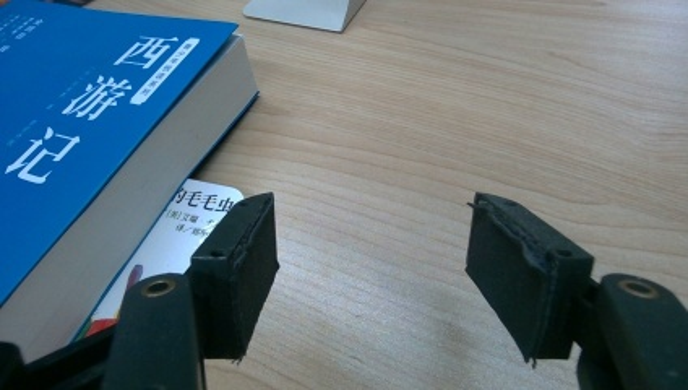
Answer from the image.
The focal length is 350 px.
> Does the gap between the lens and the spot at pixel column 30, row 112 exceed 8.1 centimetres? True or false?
True.
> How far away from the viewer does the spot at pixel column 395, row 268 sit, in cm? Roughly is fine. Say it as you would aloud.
Fourteen centimetres.
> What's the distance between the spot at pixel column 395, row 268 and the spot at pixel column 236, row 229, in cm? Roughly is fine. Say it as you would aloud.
Eight centimetres.
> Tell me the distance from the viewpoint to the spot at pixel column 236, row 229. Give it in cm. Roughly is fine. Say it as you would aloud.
Eight centimetres.
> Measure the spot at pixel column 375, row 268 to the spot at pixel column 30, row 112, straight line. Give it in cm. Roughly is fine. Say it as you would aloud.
Sixteen centimetres.
